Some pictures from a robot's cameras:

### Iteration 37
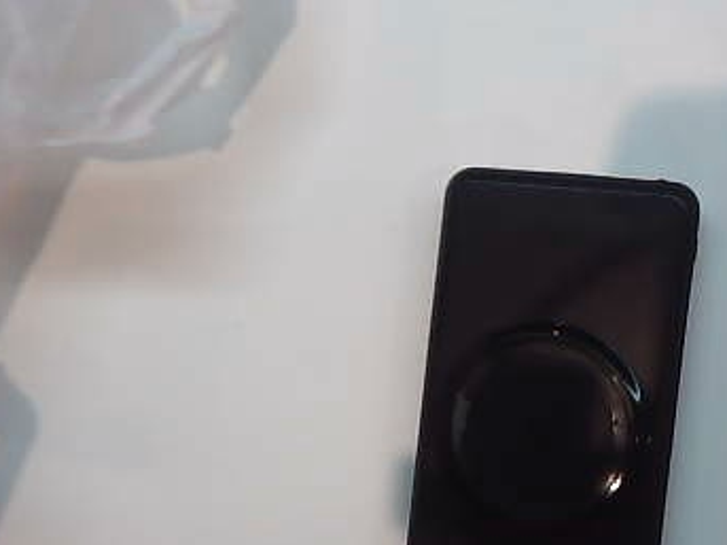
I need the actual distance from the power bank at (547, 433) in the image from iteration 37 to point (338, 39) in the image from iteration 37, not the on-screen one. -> Just about 5.3 inches.

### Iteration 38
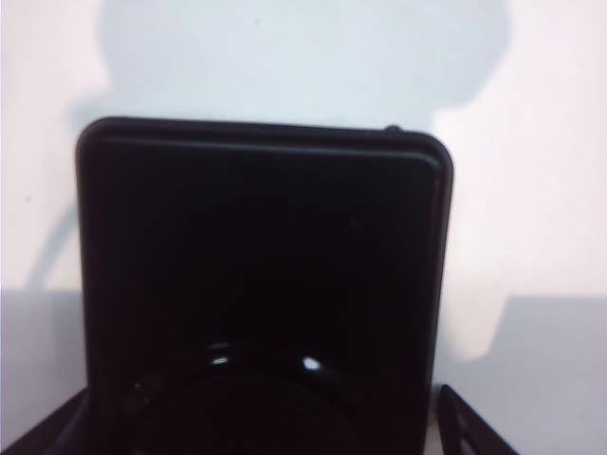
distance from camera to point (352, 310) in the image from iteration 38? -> The depth is 3.2 inches.
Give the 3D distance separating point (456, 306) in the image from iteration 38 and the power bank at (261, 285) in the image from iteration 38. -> Best guess: 1.8 inches.
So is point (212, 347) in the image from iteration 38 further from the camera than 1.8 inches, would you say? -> Yes
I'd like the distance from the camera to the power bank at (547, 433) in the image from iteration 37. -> About 9.8 inches.
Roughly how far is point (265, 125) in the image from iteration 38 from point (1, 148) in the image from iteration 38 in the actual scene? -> About 2.3 inches.
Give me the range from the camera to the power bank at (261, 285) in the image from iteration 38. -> Roughly 3.2 inches.
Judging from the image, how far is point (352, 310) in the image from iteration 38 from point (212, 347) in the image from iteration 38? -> That's roughly 1.1 inches.
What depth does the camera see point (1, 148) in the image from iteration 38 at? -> Approximately 3.6 inches.
